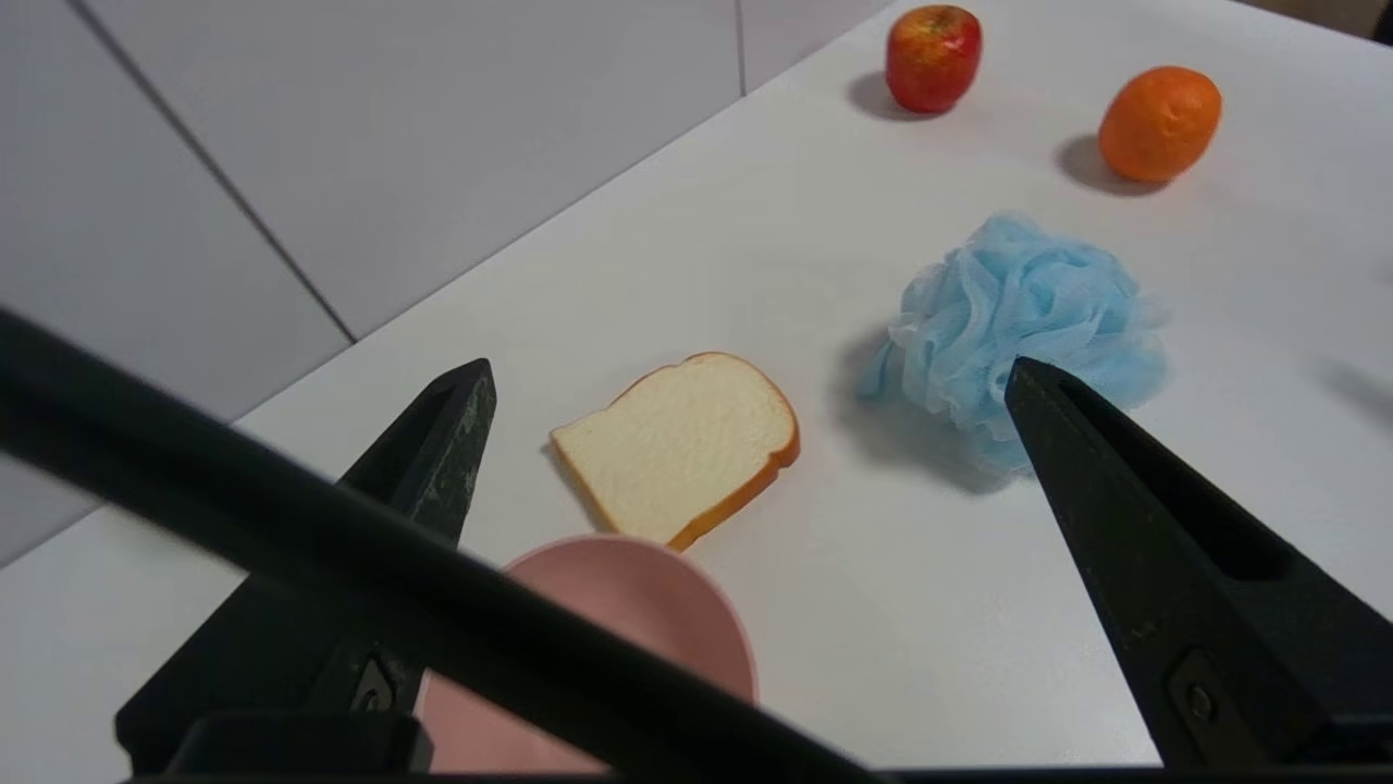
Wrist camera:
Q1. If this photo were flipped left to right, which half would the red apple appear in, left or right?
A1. left

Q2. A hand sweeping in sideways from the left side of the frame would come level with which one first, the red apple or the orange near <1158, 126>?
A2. the red apple

